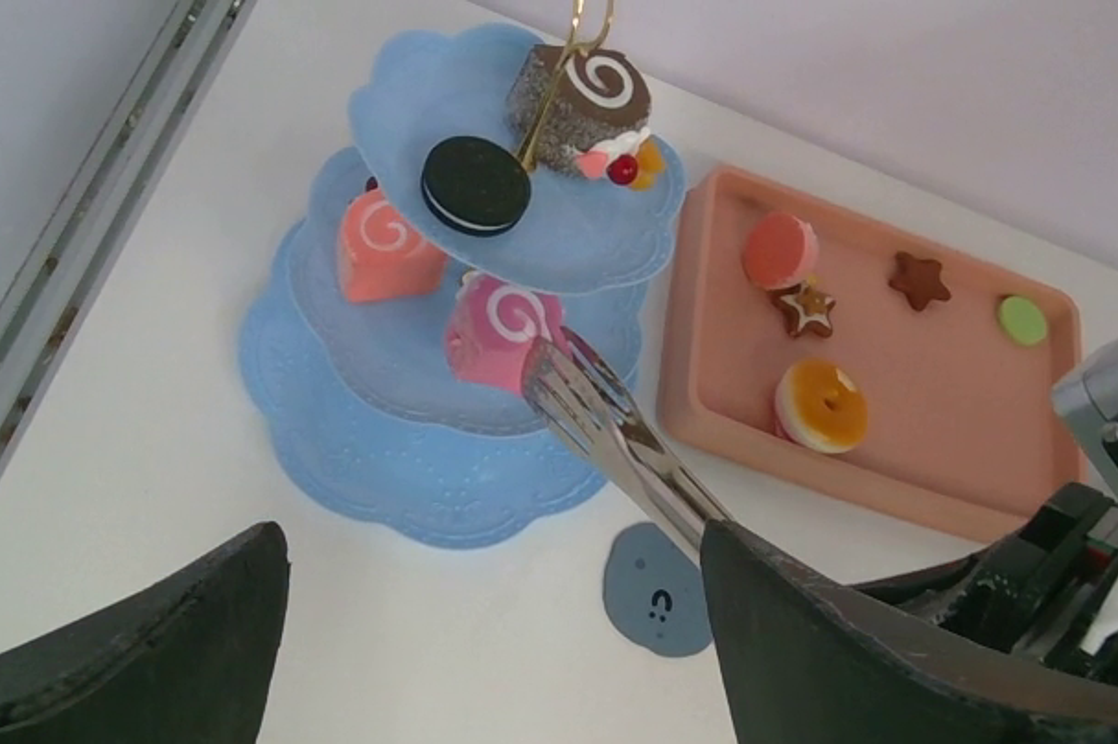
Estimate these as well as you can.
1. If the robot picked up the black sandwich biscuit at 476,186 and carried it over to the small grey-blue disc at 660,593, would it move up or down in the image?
down
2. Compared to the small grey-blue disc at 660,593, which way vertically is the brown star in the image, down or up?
up
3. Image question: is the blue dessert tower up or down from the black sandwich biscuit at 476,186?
down
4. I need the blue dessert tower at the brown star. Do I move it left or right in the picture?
right
